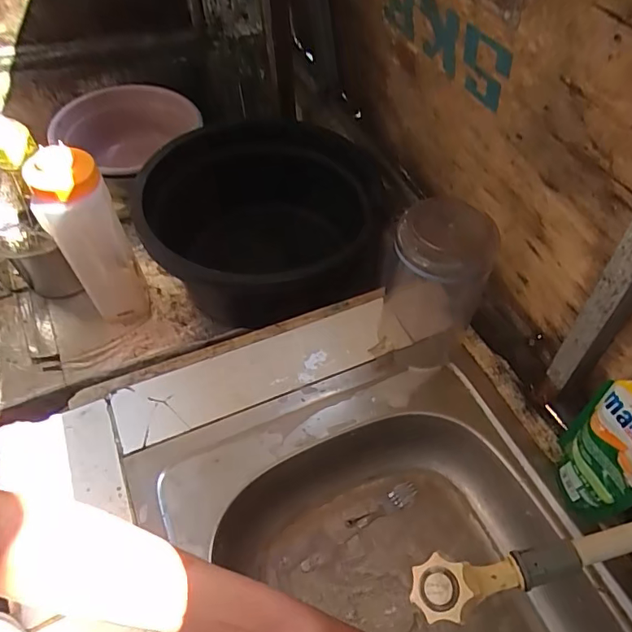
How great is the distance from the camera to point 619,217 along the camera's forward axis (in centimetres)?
43.5

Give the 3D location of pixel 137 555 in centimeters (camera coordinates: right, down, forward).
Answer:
(-13.9, 18.8, 36.7)

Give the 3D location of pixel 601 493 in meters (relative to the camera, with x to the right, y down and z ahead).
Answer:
(0.309, 0.191, 0.477)

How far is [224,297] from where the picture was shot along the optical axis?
30.88 inches

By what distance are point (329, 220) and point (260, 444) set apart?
2.064ft

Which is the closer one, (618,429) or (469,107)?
(618,429)

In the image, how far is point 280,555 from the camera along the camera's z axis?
0.587 m

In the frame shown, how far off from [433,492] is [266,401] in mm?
263

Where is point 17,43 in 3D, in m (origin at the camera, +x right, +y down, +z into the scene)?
(-0.721, -0.656, 1.277)

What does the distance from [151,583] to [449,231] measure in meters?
0.432

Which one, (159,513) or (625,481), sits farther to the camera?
(159,513)

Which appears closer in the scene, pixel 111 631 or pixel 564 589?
pixel 111 631

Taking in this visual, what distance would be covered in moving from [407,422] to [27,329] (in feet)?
2.399

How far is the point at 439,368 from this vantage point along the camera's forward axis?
64.0 cm

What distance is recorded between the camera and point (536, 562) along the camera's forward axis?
14.62 inches

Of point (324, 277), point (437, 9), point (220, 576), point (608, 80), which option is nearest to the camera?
point (220, 576)

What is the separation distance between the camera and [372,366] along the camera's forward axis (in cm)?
64.0

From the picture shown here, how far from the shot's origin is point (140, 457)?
1.857 ft

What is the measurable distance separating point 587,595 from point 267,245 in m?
0.868

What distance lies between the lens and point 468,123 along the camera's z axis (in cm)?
62.9

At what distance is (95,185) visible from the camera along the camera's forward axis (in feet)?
2.403

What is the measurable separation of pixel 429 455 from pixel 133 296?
2.099ft

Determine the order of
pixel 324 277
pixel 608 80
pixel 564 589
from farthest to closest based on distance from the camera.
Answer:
pixel 324 277
pixel 564 589
pixel 608 80
